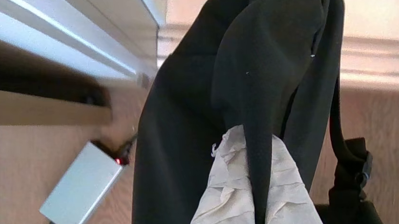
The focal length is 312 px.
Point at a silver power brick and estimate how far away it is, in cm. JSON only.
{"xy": [79, 188], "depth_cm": 71.7}
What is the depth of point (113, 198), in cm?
77.4
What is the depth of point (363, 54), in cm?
68.2
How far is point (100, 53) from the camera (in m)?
0.500
